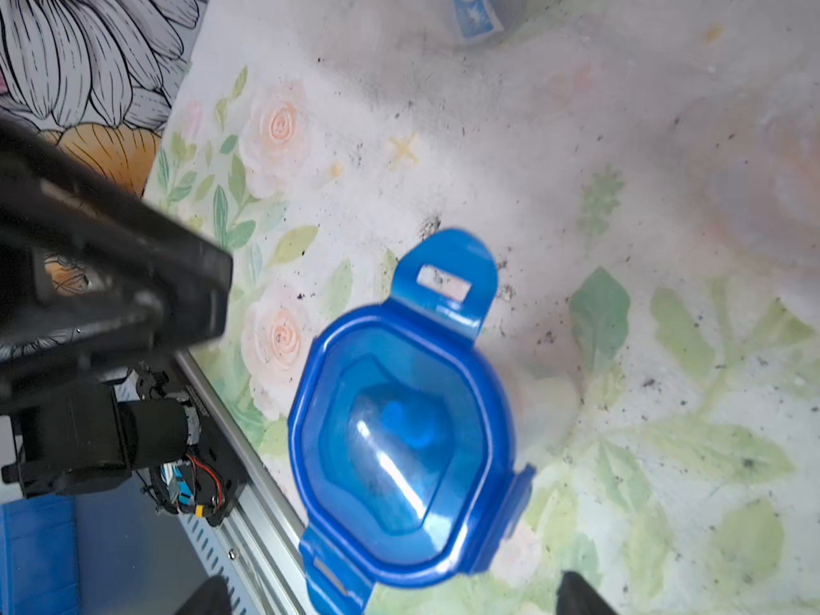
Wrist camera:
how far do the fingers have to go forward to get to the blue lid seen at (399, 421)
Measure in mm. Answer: 57
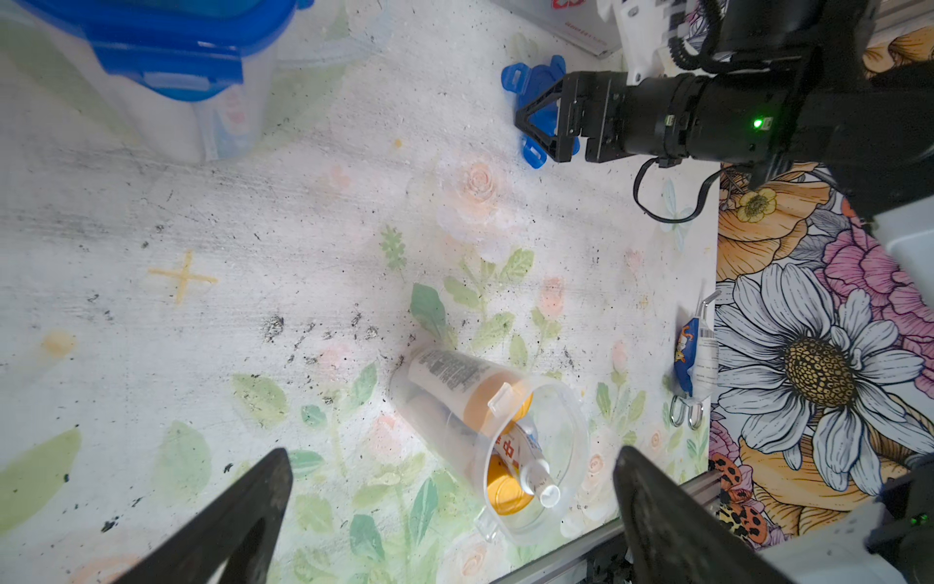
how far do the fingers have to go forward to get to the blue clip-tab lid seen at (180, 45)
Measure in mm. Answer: 48
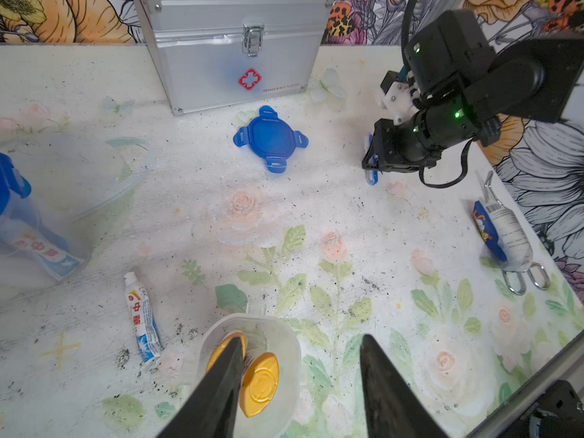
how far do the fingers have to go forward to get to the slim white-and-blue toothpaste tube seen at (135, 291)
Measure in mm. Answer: 149
